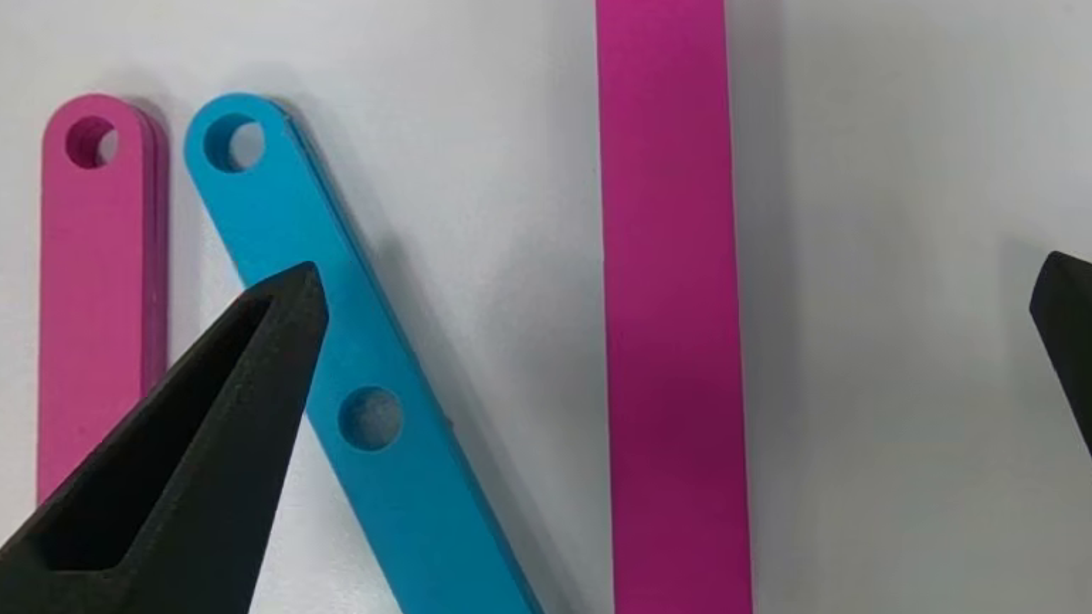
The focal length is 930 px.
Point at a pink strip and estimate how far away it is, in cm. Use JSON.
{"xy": [674, 373], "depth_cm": 13.6}
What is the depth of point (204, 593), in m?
0.089
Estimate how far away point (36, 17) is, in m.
0.165
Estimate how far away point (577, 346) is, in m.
0.149
